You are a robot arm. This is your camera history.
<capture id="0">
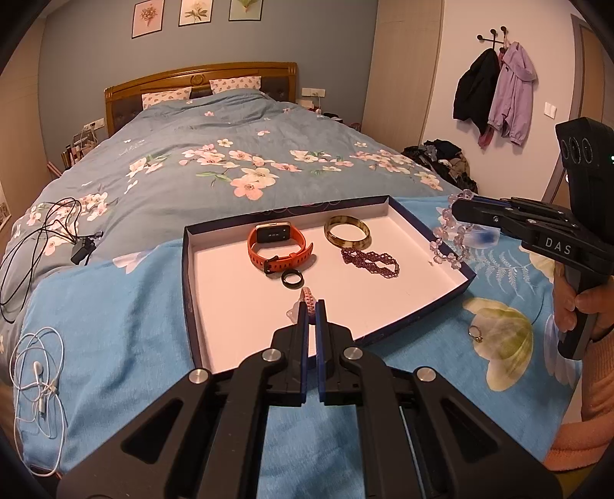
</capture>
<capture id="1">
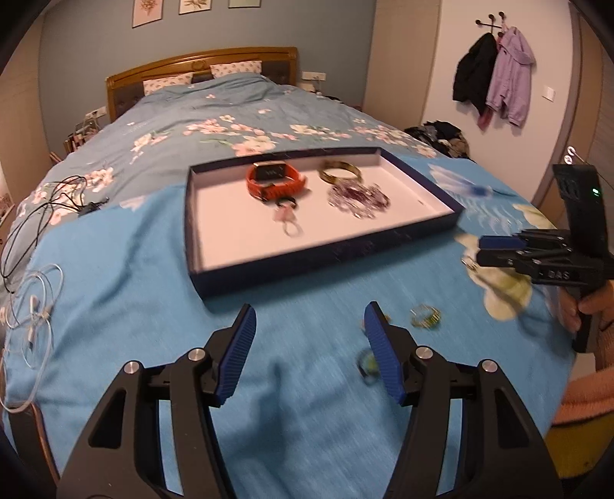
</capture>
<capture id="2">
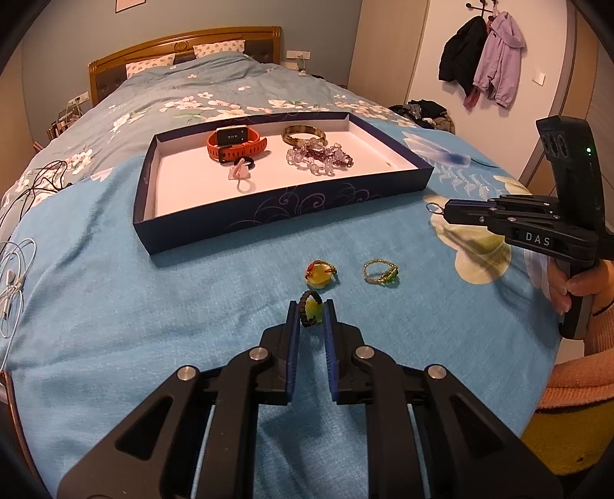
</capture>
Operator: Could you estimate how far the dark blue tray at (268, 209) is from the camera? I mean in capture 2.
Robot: 17.7 cm
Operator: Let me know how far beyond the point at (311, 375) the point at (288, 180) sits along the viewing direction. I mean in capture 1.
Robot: 16.4 cm
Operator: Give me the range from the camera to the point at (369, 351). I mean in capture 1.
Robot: 14.8 cm
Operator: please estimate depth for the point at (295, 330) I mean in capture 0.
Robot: 9.7 cm
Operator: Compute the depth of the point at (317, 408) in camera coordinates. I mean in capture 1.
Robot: 11.7 cm
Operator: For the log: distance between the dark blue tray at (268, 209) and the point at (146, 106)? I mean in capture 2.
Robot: 79.9 cm
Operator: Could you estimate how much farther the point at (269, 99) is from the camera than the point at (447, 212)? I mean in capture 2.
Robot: 60.8 cm
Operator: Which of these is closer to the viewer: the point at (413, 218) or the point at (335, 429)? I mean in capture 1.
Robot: The point at (335, 429)
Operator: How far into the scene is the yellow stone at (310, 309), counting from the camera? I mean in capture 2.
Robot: 11.9 cm
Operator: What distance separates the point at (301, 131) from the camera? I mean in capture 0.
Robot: 108.8 cm
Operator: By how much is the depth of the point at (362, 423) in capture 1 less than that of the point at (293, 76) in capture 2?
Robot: 105.6 cm
